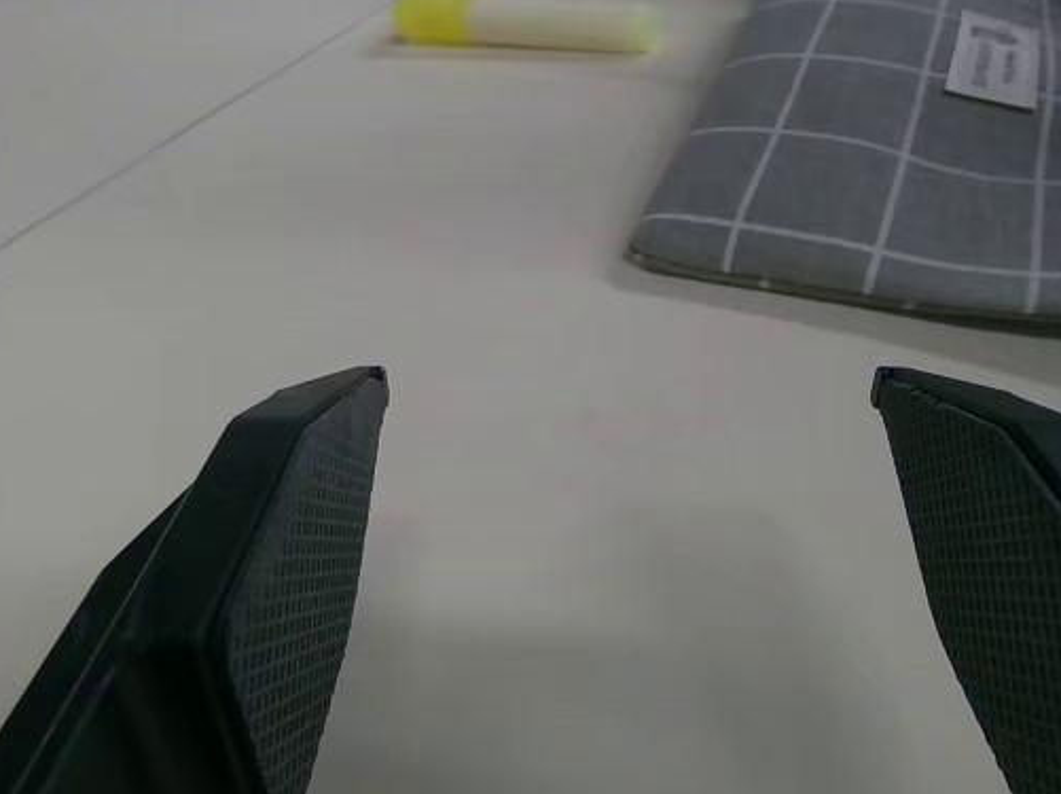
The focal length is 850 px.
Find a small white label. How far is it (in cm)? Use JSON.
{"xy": [994, 66], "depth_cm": 26.4}
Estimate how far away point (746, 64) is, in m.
0.279
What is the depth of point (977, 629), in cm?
8.0
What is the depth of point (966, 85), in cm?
25.6
